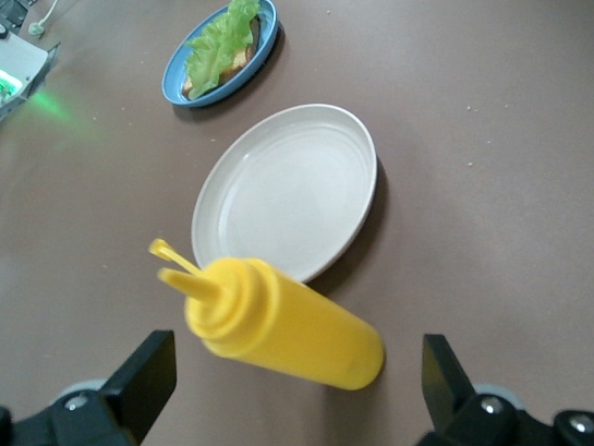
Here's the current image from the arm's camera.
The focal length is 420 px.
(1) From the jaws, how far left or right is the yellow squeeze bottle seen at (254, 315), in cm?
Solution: 2.2 cm left
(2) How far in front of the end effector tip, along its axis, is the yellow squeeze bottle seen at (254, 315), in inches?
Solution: 0.9 in
